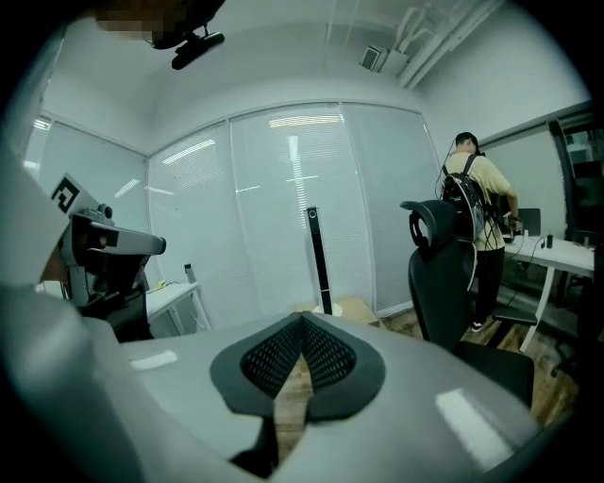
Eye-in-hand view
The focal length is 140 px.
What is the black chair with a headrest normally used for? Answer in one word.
Sitting
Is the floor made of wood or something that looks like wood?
Yes, the floor has a wood look.
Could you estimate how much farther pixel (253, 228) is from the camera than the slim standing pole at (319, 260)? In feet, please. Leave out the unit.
0.9
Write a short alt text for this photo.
A fisheye view from a gripper shows a person with a backpack standing at a desk in an office with glass walls.
